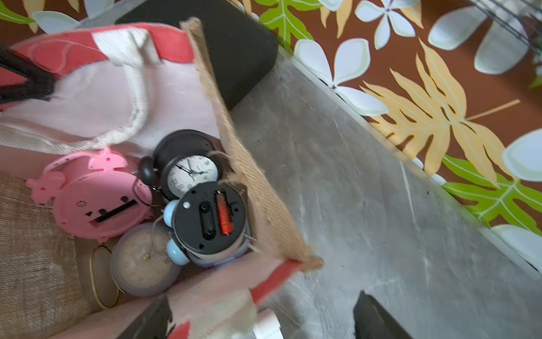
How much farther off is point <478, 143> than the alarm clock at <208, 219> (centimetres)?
Point <478, 143> sits 12.3 cm further back.
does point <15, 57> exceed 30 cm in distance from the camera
no
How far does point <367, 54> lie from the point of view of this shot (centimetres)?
43.3 cm.
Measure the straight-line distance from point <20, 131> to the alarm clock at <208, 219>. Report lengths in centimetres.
Close to 18.6 cm.
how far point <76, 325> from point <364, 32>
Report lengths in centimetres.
It's about 55.1 cm.
